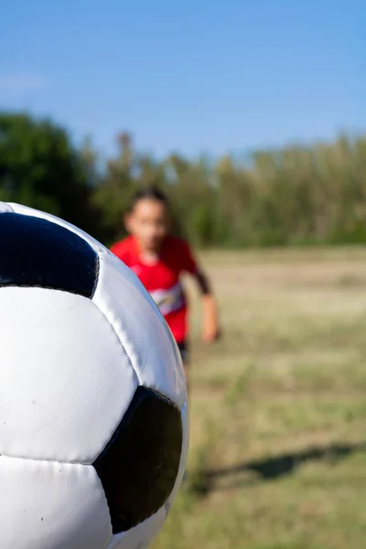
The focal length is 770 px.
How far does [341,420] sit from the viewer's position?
518cm

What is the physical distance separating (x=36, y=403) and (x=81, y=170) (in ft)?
78.9

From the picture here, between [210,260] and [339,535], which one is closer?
[339,535]

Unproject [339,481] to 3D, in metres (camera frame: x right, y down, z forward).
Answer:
(0.81, 1.08, 4.01)

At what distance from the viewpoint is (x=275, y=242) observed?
106 feet

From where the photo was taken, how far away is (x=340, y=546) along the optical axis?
324cm

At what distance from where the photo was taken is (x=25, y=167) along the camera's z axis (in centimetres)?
2344

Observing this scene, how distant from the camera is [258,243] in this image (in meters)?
32.5

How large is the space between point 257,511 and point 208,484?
44cm

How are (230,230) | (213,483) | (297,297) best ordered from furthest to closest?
1. (230,230)
2. (297,297)
3. (213,483)

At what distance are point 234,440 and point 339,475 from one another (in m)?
0.83

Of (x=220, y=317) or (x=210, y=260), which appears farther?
(x=210, y=260)

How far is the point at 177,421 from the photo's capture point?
1476 millimetres

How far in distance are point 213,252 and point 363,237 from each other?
6245mm

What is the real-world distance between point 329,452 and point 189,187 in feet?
100

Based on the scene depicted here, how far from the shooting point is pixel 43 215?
1.50 metres

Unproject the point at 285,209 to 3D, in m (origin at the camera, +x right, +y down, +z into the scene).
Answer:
(4.51, -2.87, 33.88)

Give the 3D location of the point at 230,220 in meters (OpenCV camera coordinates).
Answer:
(2.07, -2.35, 33.88)

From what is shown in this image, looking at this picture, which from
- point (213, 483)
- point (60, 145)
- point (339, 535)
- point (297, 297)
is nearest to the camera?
point (339, 535)

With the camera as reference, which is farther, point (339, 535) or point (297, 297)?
point (297, 297)

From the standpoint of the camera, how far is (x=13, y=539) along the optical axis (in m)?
1.21

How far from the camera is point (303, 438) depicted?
477 cm

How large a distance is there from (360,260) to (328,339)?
52.1 ft
